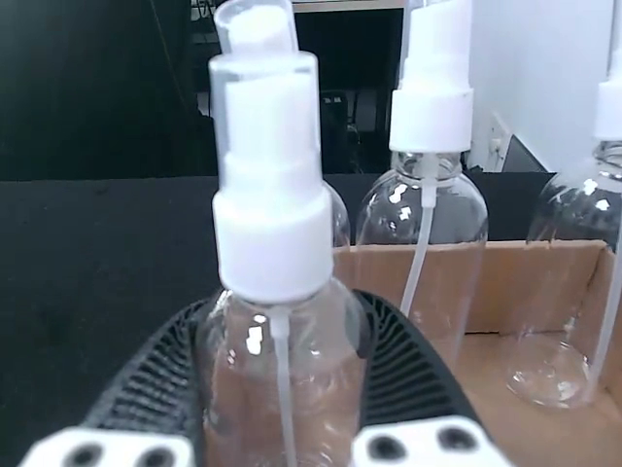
Question: which is nearer, the point at x=554, y=193 or the point at x=208, y=236
Return JSON.
Answer: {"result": "point at x=554, y=193"}

Question: camera to the point at x=431, y=131 longer than camera to the point at x=52, y=222? Return JSON.
Answer: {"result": false}

Question: Which is nearer to the camera, would you say: the point at x=53, y=46 or the point at x=522, y=259? Return JSON.
Answer: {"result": "point at x=522, y=259"}

Question: From this vantage point, how far off is the point at x=179, y=305, in inches? Roughly is fine. Return JSON.
Answer: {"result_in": 8}

Question: Estimate the true distance between the point at x=179, y=305 and the point at x=522, y=259. Use inches. Roughly is fine. Return JSON.
Answer: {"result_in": 6}

